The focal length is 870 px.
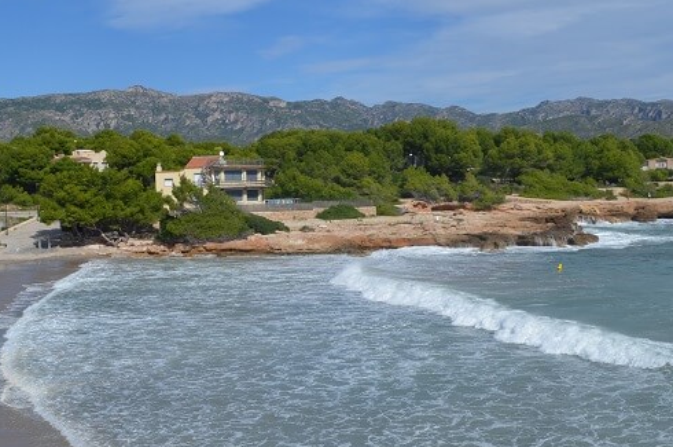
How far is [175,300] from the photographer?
2788 centimetres

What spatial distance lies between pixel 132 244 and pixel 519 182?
1706 inches

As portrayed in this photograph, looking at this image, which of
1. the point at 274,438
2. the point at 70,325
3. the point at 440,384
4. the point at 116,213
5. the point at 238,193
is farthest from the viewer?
the point at 238,193

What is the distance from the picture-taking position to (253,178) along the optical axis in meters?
63.6

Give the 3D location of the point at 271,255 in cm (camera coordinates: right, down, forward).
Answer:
(-338, 164, 4454)

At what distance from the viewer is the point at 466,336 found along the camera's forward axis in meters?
20.5

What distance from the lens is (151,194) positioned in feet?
159

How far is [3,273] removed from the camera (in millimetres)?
37644

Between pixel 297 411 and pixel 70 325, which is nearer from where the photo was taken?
pixel 297 411

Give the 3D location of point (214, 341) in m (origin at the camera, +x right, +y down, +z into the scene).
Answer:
(-2.89, 2.81, 20.39)

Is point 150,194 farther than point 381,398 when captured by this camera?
Yes

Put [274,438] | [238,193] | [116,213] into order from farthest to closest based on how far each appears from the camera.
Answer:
[238,193]
[116,213]
[274,438]

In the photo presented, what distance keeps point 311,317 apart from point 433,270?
475 inches

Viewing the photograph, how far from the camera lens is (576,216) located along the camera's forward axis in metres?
61.2

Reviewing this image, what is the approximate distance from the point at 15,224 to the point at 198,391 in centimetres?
4636

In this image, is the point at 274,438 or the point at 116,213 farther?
the point at 116,213

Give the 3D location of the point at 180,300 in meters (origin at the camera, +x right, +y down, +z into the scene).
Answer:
(-5.07, 2.50, 27.87)

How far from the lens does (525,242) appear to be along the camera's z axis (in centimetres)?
4603

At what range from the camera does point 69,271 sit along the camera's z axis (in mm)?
38407

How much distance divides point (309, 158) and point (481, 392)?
5841 cm

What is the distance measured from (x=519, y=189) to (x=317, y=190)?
66.3ft

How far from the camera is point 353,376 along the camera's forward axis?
1661 cm

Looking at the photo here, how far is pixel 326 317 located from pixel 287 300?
3710mm
